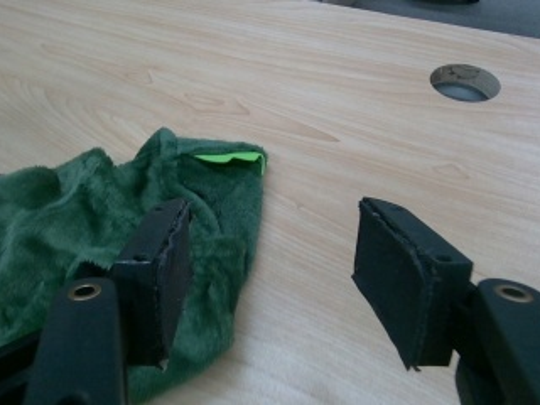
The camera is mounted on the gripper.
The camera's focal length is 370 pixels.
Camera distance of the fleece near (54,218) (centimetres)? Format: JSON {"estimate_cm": 19.6}
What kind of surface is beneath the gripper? A light wood-grain tabletop
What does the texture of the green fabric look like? It looks soft and fuzzy, like plush fleece.
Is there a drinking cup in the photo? No, there is no drinking cup in view.
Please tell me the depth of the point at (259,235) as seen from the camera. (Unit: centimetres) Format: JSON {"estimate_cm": 21.3}
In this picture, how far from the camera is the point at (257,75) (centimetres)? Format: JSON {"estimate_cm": 31.1}
